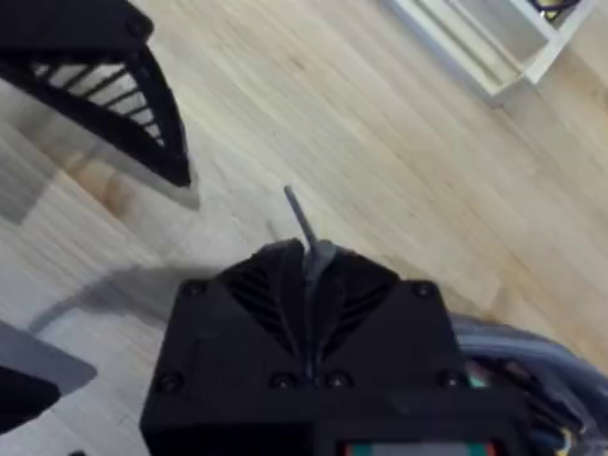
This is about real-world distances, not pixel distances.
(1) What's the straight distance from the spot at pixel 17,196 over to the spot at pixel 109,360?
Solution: 99 mm
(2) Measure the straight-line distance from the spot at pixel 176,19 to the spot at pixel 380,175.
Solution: 157 mm
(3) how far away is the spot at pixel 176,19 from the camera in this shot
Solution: 277 mm
